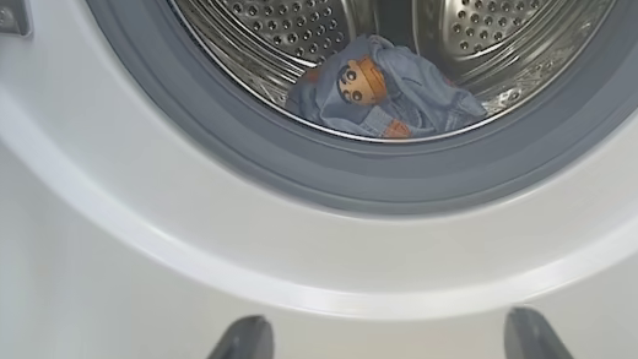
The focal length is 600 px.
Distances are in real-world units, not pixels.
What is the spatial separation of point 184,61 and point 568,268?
26.8cm

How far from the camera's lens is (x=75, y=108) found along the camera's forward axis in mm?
339

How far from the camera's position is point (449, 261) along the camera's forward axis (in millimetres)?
392

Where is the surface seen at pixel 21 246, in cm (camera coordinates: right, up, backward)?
(-17.4, -4.1, -37.7)

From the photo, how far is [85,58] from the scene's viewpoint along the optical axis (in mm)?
324

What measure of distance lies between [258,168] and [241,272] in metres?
0.079

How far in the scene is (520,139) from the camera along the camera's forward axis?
1.158 ft

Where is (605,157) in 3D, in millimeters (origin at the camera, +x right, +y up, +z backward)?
(173, 14, -345)

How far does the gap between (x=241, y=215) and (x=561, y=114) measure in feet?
0.663

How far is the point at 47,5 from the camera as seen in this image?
308 mm

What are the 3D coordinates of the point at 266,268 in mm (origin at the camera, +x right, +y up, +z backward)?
(-33, -59, -399)

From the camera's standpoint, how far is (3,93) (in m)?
0.331

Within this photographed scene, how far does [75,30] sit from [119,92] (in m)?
0.037

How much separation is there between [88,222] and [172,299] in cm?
7.2

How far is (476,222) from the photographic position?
1.234ft

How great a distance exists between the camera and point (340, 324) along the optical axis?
404 mm

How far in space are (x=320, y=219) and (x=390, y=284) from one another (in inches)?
2.80

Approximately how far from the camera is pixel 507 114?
373 mm
